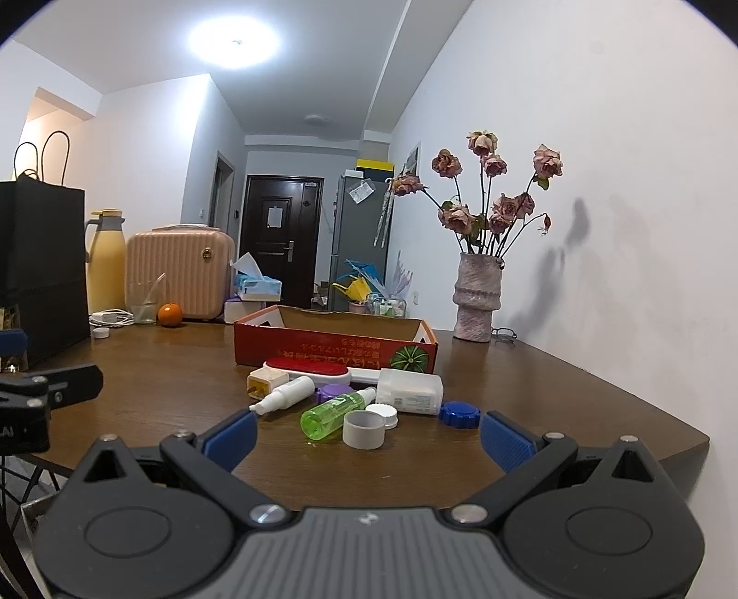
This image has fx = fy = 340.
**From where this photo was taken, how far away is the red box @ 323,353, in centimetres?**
Around 53.4 centimetres

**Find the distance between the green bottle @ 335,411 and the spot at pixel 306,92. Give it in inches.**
Around 148.8 inches

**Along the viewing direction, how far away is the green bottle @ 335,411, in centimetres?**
Around 35.4 centimetres

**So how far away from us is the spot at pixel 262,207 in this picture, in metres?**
Around 4.740 metres

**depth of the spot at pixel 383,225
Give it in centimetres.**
Around 336.7 centimetres

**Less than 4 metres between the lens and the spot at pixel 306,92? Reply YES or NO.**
YES

